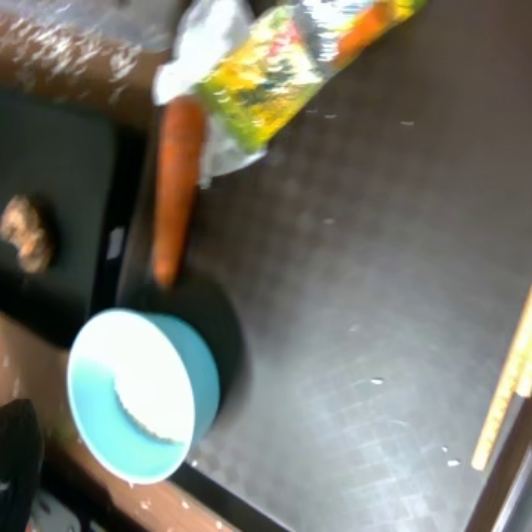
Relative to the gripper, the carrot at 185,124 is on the left.
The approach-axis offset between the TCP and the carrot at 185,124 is 254 mm.
